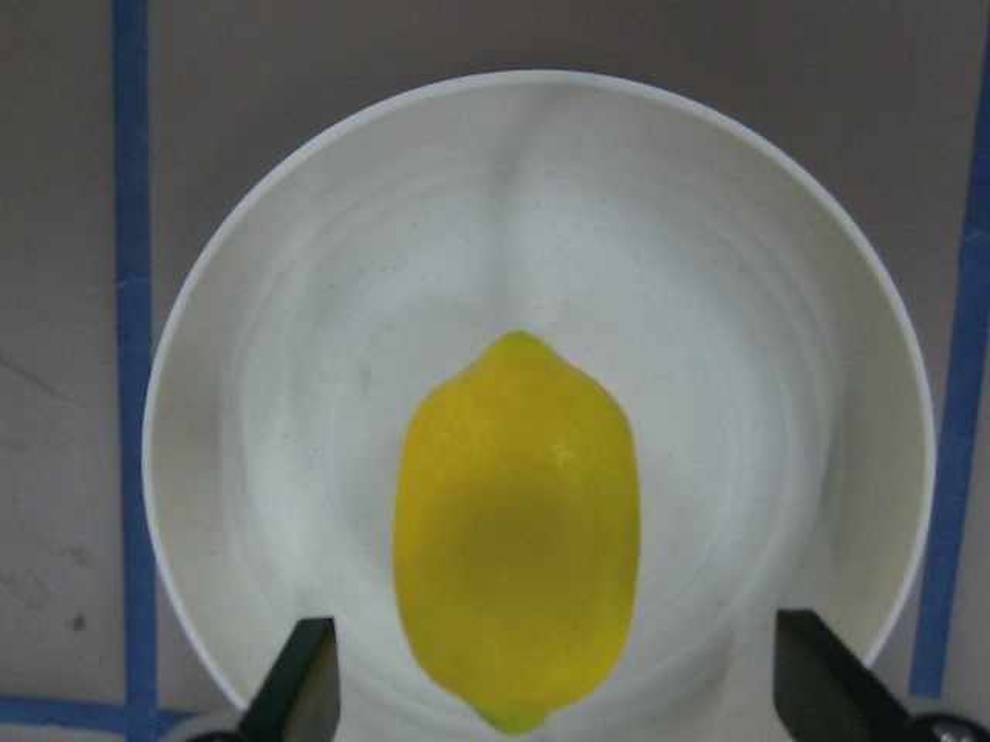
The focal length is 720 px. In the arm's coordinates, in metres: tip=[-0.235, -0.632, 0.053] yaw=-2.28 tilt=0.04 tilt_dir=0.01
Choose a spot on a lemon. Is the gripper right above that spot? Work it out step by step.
Lemon: at (520, 524)
Spot straight below the gripper: (551, 629)
Error right in the image ≈ -0.006 m
Error up in the image ≈ 0.027 m
Image right, in the arm's axes = (cos(yaw), sin(yaw)) = (cos(-2.28), sin(-2.28)) = (-0.651, -0.759)
Image up, in the arm's axes = (-sin(yaw), cos(yaw)) = (0.759, -0.651)
Move = error right × image right + error up × image up = -0.006 × (-0.651, -0.759) + 0.027 × (0.759, -0.651) = (0.024, -0.013) m
New position = tip + move = (-0.235, -0.632) + (0.024, -0.013) = (-0.211, -0.645) m
Length of the move = √(0.024² + (-0.013)²) = 0.027 m
Lined up (within 0.02 m)? 0.027 ≥ 0.02, so no
